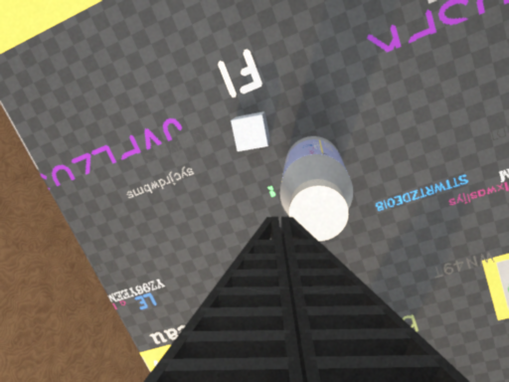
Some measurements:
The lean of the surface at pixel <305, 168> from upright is 21 degrees.
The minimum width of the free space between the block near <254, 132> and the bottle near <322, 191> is 17mm.
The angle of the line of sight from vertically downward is 19 degrees.
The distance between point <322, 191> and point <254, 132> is 102mm.
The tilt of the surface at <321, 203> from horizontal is 0 degrees.
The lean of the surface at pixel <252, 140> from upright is 90 degrees.
